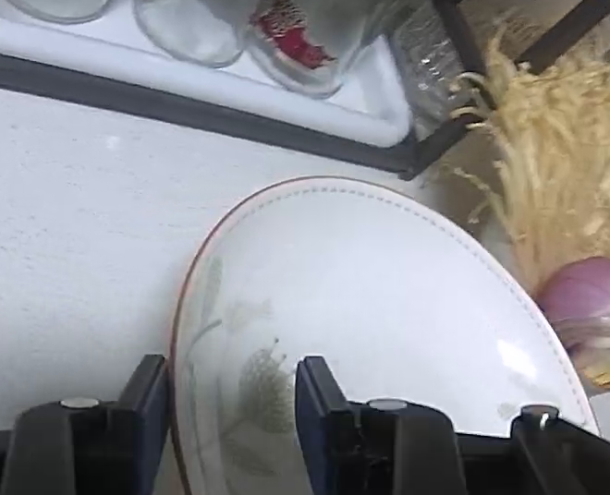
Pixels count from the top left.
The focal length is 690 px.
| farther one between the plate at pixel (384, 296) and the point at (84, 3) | the point at (84, 3) |
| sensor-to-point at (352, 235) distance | 23 cm |
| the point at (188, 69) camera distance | 30 cm |
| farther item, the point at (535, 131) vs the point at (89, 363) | the point at (535, 131) |
